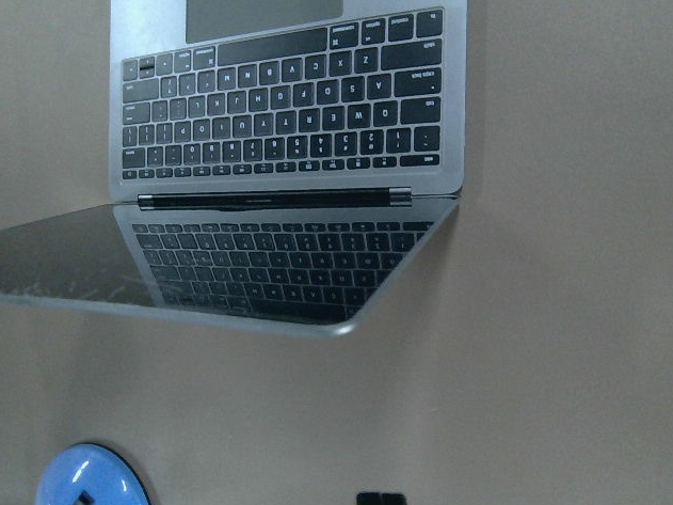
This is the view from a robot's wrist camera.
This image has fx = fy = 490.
[request] How far does the camera sit from the spot at x=404, y=162 (cm)? Just the number.
[reply] 32.9
[request] the spot at x=106, y=301 further than 7 cm from cam
True or false?
[reply] true
[request] The spot at x=462, y=258 vs the spot at x=255, y=103, which is nearer the lens?
[reply] spot at x=462, y=258
[request] From this vantage point, how far off is the spot at x=397, y=42 (cm)? Just the number.
[reply] 33.0
[request] Less than 19 cm from the camera: is that where the spot at x=526, y=262 is? True or false?
[reply] false
[request] How far is it from the spot at x=404, y=162 over to the spot at x=255, y=103 (cm)? Just the number.
[reply] 12.7
[request] Depth to the spot at x=414, y=27, please. (Unit: cm) Just the number.
[reply] 32.6
